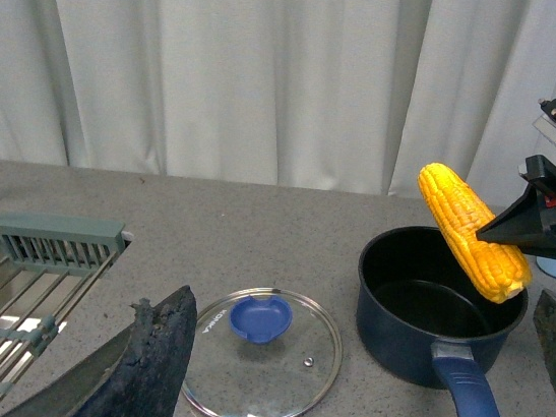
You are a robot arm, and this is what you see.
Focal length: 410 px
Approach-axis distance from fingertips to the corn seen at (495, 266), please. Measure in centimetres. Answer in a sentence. The approach depth from the fingertips to the corn seen at (495, 266) is about 18.4 cm.
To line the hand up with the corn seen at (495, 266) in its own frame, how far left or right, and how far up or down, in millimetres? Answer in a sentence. To center the corn seen at (495, 266) on the tool axis, the gripper moves 126 mm to the right and 121 mm down.
